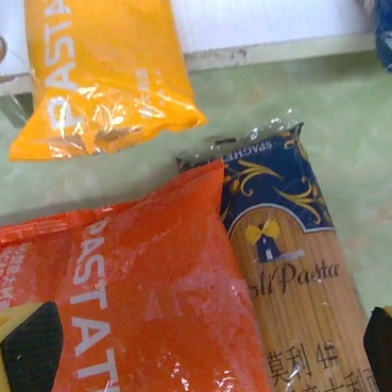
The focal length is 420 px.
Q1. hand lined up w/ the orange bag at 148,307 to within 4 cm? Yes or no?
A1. No

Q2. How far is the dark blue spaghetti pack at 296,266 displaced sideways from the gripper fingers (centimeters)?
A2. right: 4.0

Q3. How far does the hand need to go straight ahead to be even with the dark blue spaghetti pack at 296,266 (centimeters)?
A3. 9.3

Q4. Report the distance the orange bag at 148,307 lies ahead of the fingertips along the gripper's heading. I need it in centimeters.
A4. 5.7

